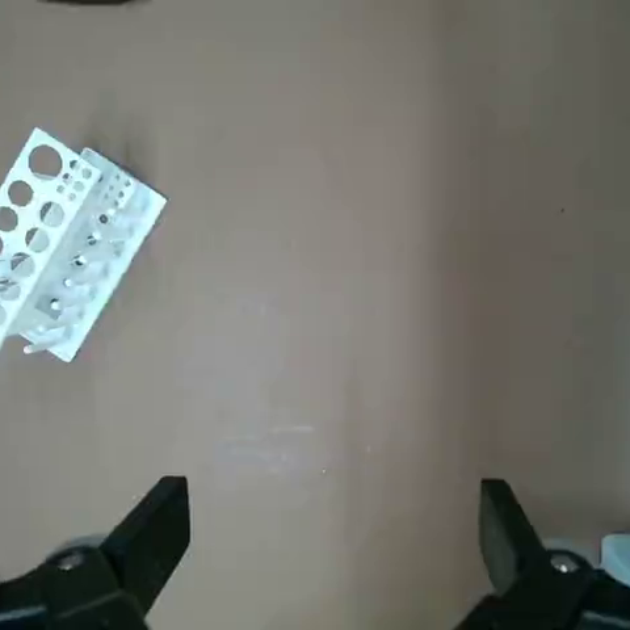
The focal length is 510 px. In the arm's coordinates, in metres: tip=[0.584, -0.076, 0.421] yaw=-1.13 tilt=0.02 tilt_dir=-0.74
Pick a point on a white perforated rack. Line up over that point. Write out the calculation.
White perforated rack: pixel (66, 223)
Going straight down, the gripper lands at: (356, 323)
Offset right in the picture ≈ -0.263 m
Offset up in the picture ≈ 0.105 m
Picture right, in the arm's axes = (cos(yaw), sin(yaw)) = (cos(-1.13), sin(-1.13)) = (0.427, -0.904)
Picture up, in the arm's axes = (-sin(yaw), cos(yaw)) = (0.904, 0.427)
Move = offset right × picture right + offset up × picture up = -0.263 × (0.427, -0.904) + 0.105 × (0.904, 0.427) = (-0.017, 0.283) m
Goal = tip + move = (0.584, -0.076) + (-0.017, 0.283) = (0.567, 0.207) m
Distance to move = √((-0.017)² + 0.283²) = 0.284 m
Lined up before moving (within 0.02 m)? 0.284 ≥ 0.02, so no
